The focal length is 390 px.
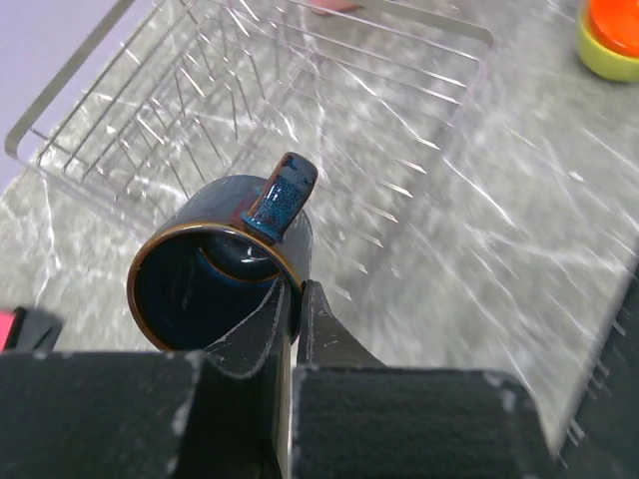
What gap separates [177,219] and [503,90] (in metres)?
0.429

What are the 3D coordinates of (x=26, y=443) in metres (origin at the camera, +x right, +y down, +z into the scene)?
(-0.022, 0.015, 0.030)

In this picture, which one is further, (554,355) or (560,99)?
(560,99)

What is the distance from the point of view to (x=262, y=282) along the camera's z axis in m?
0.188

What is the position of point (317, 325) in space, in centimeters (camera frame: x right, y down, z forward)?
(0.0, 2.1, 9.7)

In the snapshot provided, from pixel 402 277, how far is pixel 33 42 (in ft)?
1.771

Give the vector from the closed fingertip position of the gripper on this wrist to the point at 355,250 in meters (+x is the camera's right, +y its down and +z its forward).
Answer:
(0.045, -0.008, 0.262)

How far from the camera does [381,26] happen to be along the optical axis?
0.494m

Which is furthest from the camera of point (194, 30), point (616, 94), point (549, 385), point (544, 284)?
point (194, 30)

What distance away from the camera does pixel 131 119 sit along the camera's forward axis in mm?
523

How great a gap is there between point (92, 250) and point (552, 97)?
0.560 meters

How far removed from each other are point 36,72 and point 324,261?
0.458 metres

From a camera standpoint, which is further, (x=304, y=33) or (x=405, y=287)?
(x=304, y=33)

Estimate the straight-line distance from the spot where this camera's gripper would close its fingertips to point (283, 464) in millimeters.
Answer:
74

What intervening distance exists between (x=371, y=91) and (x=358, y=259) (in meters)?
0.211

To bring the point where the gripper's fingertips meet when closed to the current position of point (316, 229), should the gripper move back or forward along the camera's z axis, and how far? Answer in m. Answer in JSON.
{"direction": "forward", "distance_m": 0.278}

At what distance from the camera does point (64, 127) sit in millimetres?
543

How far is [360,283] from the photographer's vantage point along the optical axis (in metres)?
0.399

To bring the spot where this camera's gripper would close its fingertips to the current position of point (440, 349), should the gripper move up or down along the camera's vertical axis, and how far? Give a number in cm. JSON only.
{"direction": "down", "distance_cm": 8.3}

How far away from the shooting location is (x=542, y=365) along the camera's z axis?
1.135 feet

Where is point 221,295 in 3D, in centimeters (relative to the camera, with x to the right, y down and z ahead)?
(-4.4, 2.5, 17.8)

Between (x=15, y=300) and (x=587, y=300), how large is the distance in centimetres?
62.7

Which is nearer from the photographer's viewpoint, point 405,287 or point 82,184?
point 405,287

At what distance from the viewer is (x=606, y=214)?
0.375 meters

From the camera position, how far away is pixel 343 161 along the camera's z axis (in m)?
0.446

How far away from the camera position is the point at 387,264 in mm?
400

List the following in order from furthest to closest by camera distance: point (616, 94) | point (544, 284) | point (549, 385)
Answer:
1. point (616, 94)
2. point (544, 284)
3. point (549, 385)
